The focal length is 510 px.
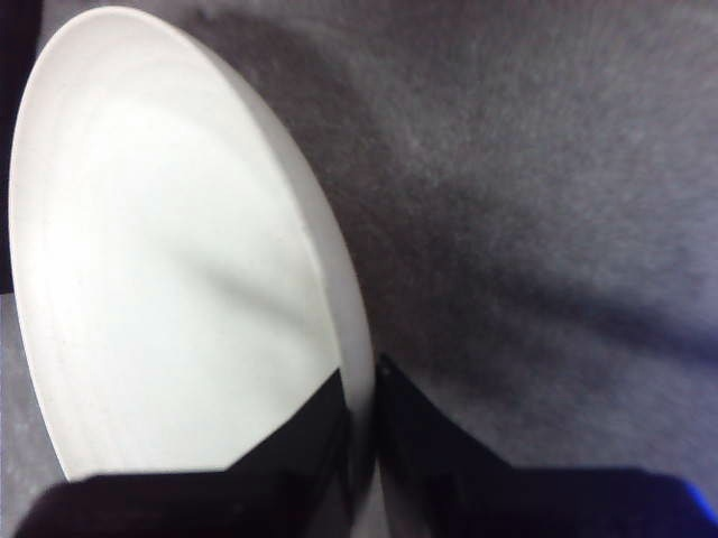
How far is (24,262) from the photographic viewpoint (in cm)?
22.4

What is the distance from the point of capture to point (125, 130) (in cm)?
18.4

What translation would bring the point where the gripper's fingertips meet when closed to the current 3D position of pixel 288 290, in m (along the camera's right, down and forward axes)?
(-0.024, -0.020, 0.026)

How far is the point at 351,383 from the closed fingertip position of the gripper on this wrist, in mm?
25

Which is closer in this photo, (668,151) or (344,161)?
(668,151)

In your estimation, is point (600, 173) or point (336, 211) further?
point (336, 211)

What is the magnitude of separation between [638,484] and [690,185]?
103mm

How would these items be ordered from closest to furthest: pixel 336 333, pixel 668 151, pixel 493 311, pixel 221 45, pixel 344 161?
pixel 336 333, pixel 668 151, pixel 493 311, pixel 344 161, pixel 221 45

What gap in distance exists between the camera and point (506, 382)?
161 mm

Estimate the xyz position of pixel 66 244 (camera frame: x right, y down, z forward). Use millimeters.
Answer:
(-128, -11, 219)

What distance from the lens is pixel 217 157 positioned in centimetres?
16.3

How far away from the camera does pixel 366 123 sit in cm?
17.5

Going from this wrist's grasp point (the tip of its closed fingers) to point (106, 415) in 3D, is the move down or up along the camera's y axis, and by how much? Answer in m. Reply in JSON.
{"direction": "down", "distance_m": 0.036}

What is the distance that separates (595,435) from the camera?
153 millimetres

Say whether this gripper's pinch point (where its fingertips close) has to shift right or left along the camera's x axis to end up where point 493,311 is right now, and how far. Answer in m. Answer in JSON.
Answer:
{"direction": "right", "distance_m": 0.040}

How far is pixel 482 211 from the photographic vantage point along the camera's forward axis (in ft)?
0.52

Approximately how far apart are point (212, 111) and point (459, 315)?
0.329ft

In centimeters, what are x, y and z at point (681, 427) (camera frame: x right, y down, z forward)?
(8.7, 4.4, 14.2)

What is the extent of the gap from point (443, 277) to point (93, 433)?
16.7 centimetres

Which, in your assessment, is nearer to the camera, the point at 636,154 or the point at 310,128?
the point at 636,154

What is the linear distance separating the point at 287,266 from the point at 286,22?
0.10m

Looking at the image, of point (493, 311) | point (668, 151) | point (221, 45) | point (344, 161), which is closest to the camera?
point (668, 151)

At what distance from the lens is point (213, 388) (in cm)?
18.8

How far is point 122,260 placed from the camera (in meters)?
0.21

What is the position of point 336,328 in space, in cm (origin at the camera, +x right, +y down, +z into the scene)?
(-0.6, 1.2, 10.5)

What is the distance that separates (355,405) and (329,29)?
13.3cm

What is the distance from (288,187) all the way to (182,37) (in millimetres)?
57
